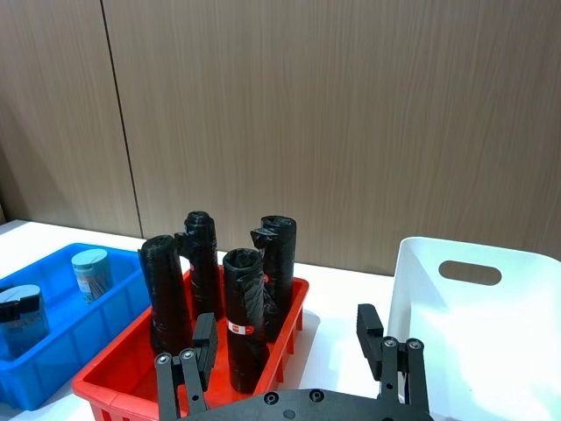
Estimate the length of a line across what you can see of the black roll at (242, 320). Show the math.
Actual span ≈ 3.7 cm
Endpoints: (227, 321), (263, 319)
Span in the image = √((263 - 227)² + (321 - 319)²) = 36 px
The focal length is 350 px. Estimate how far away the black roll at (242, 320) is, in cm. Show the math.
Depth = focal length × actual span / span in the image = 350 × 3.7 / 36 = 36.0 cm
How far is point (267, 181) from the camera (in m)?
0.627
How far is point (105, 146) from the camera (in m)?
0.711
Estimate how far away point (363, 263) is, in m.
0.627
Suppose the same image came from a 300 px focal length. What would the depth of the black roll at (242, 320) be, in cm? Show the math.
Depth = focal length × actual span / span in the image = 300 × 3.7 / 36 = 30.8 cm
